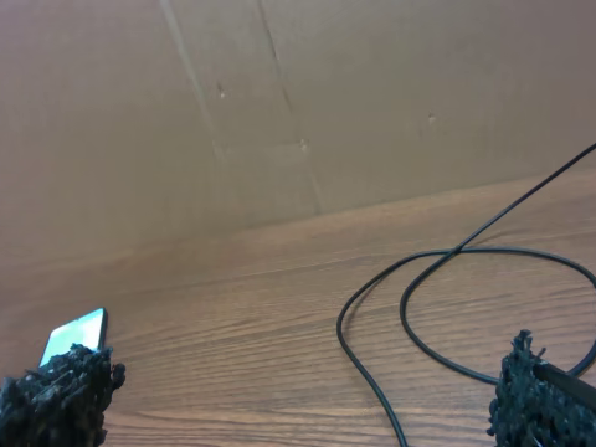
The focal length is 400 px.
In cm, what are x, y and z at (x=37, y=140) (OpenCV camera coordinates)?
(-47.2, -15.0, 73.8)

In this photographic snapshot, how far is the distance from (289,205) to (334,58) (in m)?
0.24

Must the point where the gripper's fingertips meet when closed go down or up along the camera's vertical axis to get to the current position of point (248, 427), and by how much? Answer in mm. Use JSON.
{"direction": "down", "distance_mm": 130}

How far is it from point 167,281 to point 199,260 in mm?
61

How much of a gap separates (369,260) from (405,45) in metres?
0.29

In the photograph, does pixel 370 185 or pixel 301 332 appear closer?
pixel 301 332

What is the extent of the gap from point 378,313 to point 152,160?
488 mm

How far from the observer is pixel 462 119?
0.55 metres

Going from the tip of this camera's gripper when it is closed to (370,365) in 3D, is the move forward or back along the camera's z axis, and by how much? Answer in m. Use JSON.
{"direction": "forward", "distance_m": 0.247}

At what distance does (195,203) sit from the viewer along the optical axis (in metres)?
0.72

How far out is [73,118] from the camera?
0.70m

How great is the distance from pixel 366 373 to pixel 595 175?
1.367ft

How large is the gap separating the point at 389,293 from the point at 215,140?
0.39 meters

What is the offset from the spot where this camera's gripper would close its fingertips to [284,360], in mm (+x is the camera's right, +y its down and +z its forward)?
(-14, 95, 285)

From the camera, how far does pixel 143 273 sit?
664 millimetres

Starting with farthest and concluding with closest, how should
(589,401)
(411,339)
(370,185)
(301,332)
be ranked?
(370,185)
(301,332)
(411,339)
(589,401)

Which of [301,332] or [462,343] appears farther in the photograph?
[301,332]

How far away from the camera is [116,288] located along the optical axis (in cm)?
64.5

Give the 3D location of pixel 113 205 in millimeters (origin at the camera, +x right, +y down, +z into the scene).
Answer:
(-346, -34, 763)

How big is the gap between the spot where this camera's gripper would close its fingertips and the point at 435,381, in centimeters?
25.3

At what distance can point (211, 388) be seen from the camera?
378 mm

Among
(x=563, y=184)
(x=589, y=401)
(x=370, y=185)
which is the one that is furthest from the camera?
(x=370, y=185)

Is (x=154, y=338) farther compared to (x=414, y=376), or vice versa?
(x=154, y=338)

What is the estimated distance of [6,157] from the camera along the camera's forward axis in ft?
2.53

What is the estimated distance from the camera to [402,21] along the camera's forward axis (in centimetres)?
51.5

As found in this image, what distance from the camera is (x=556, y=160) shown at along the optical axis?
0.54 metres

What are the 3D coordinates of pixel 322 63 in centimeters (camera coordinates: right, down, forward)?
(3.4, -22.4, 56.3)
